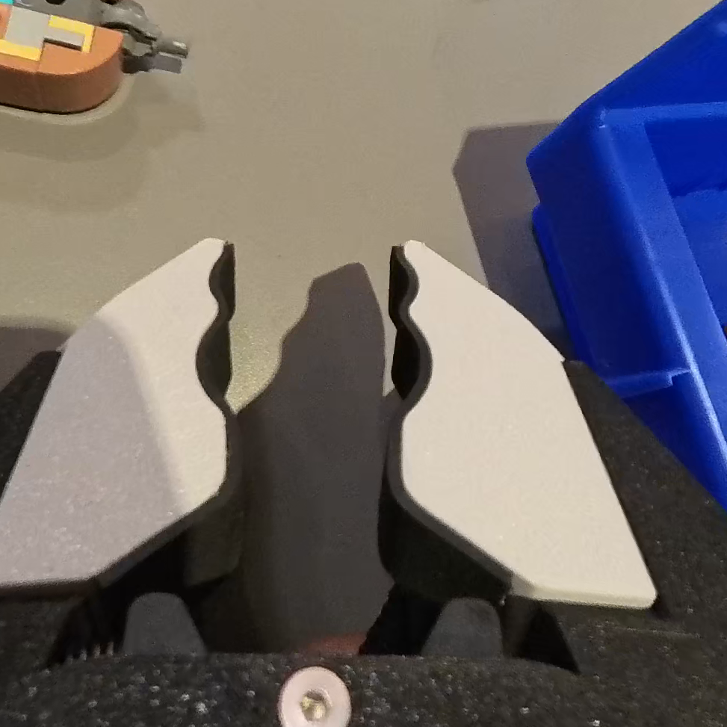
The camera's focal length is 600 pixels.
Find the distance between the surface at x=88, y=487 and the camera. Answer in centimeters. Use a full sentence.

The estimated depth of the surface at x=88, y=487 from the camera is 7.2 centimeters.

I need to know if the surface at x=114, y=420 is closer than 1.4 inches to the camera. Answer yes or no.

No

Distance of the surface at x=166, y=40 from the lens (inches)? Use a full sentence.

Along the camera's viewing axis, the surface at x=166, y=40 is 5.5 inches out.

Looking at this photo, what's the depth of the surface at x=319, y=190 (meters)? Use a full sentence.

The distance between the lens and the surface at x=319, y=190 is 0.163 meters.

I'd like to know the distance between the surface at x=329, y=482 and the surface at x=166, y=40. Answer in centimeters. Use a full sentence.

Measured in 3D, the distance from the surface at x=329, y=482 to the surface at x=166, y=40 is 11.8 centimeters.

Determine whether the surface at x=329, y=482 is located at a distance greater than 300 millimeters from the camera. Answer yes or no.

No

